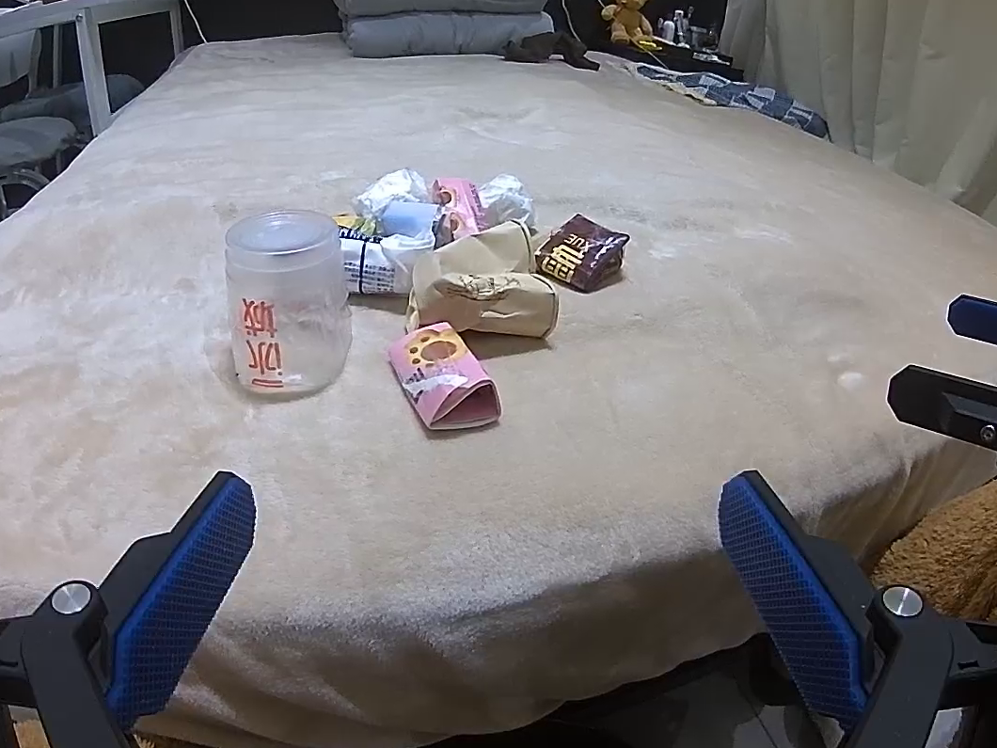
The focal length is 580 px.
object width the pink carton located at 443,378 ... 0.04m
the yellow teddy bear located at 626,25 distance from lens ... 2.01m
